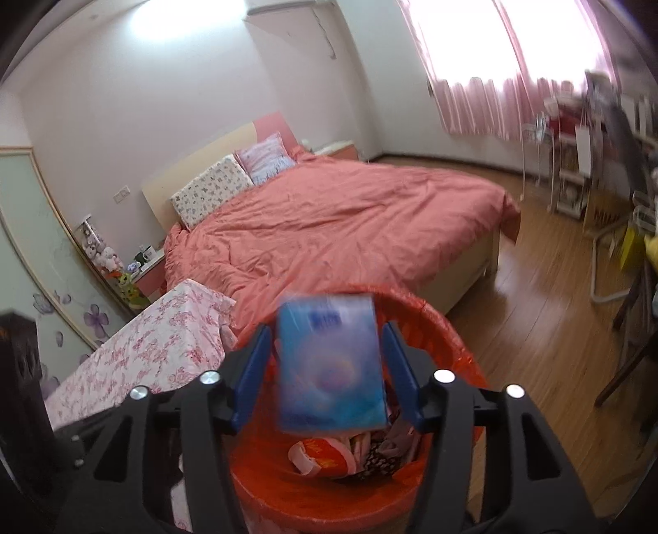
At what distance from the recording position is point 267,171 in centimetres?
203.4

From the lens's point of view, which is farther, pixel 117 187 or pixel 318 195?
pixel 117 187

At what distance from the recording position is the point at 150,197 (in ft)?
5.82

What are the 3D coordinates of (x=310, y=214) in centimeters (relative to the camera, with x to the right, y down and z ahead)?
(-8.0, -26.1, 119.1)

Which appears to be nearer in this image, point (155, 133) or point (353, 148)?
point (155, 133)

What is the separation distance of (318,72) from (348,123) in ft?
2.34

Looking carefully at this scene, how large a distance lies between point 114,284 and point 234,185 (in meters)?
1.53

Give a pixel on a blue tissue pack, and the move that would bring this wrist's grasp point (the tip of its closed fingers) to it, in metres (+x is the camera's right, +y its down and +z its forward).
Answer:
(329, 365), offset (0.000, 0.012, -0.008)

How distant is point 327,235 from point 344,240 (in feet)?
0.37

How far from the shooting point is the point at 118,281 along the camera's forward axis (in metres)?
1.75

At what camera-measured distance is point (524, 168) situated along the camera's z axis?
1.39 metres

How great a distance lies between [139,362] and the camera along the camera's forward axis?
0.33 m

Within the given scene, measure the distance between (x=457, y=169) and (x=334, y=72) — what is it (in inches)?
68.35

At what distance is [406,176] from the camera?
3.753 ft

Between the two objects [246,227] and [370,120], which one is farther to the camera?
[370,120]

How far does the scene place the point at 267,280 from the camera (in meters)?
0.86

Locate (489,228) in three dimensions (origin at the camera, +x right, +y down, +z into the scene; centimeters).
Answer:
(60.2, -15.1, 79.5)

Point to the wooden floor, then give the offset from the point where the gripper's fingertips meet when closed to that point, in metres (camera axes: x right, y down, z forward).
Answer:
(535, 328), offset (0.892, 0.222, 0.661)

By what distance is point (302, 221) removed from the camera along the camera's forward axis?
45.48 inches
